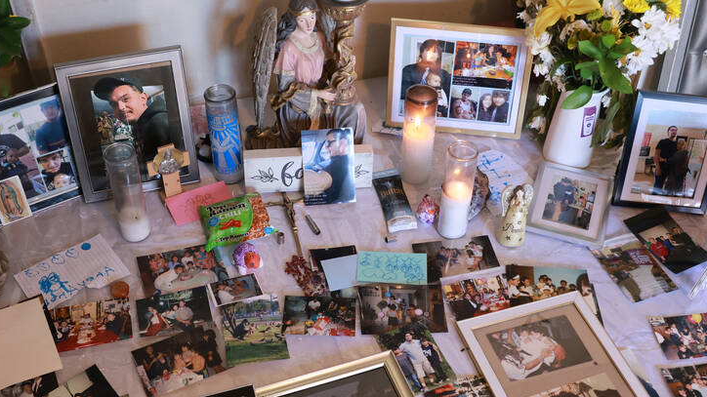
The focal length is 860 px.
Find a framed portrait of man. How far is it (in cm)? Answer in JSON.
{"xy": [126, 112], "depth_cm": 157.6}
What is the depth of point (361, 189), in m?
1.64
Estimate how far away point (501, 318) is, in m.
1.39
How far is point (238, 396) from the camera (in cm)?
128.2
